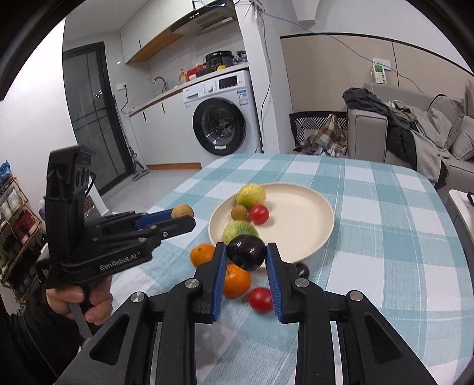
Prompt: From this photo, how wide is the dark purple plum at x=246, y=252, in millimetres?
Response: About 26 millimetres, judging by the image.

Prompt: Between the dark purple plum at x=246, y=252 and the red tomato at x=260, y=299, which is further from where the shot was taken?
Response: I think the red tomato.

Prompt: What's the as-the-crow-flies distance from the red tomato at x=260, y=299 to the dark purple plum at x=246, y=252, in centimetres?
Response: About 8.8 centimetres, straight-line.

